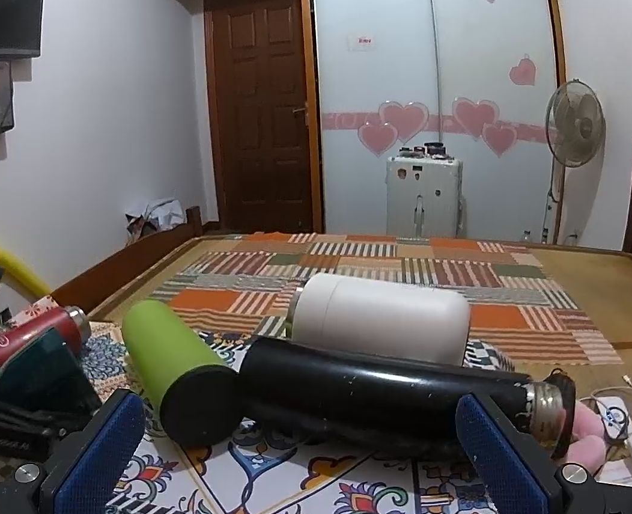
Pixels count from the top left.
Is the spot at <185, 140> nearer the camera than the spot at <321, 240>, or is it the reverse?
spot at <321, 240>
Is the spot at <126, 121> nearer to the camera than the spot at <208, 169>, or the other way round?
spot at <126, 121>
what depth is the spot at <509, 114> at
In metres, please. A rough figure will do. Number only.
1.8
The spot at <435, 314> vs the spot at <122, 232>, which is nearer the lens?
spot at <435, 314>
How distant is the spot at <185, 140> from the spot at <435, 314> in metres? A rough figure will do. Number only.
2.7
